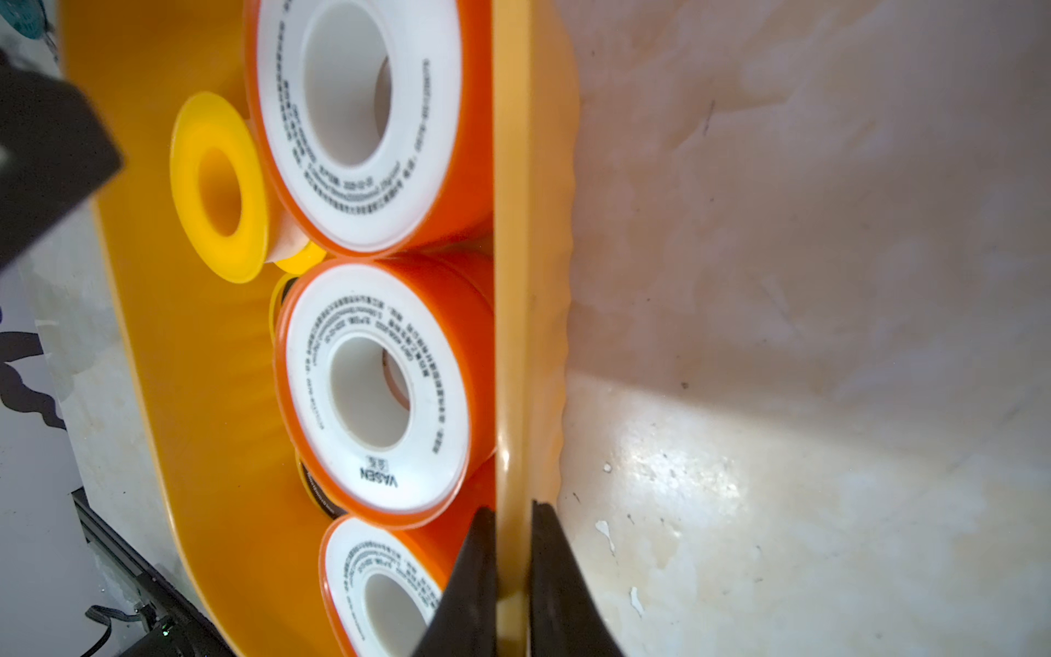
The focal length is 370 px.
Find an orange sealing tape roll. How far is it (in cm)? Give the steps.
Position in the image: (385, 327)
Edges: (382, 260), (388, 528)
Size in pixels = sqrt((388 - 382)^2 + (528 - 260)^2) = 268 px
True size ≈ 7.4 cm
Distance = focal length * true size / size in pixels = 370 * 7.4 / 268 = 10.2 cm
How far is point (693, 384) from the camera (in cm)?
11.2
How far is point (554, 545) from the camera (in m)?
0.079
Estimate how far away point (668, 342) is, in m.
0.113
